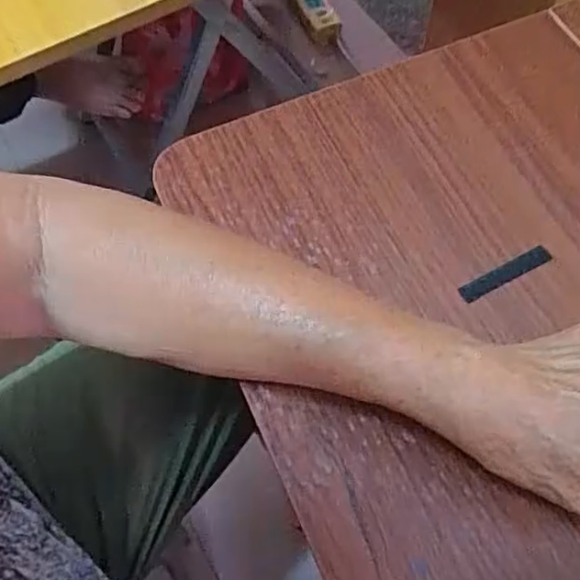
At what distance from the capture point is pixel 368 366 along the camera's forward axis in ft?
0.790

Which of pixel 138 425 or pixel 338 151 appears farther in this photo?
pixel 138 425

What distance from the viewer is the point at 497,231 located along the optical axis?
32.7 cm

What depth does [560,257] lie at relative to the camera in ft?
1.066

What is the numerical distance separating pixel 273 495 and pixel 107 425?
0.460 meters

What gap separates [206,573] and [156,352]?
0.569 m

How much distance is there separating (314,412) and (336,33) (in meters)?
1.010

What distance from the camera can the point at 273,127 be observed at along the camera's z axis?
0.366m

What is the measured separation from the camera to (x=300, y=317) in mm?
249

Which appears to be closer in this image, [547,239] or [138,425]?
[547,239]

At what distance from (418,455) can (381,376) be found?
0.066 meters

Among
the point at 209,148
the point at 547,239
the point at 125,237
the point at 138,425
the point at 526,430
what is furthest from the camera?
the point at 138,425

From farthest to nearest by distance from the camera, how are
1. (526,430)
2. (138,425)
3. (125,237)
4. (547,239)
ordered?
1. (138,425)
2. (547,239)
3. (125,237)
4. (526,430)

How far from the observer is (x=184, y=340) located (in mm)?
260

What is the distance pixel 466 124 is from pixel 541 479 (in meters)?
0.201

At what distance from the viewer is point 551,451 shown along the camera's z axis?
22.8cm

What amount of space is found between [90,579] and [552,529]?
0.768ft

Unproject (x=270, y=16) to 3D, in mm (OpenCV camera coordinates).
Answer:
(-36, -505, 1118)

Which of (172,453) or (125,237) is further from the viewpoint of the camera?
(172,453)

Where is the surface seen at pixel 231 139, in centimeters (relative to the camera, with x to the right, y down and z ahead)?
(-3.5, -9.0, 36.4)

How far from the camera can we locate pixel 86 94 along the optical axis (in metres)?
0.939

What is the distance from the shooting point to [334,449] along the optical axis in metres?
0.284

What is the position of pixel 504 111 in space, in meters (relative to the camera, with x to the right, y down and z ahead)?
(0.121, -0.101, 0.342)
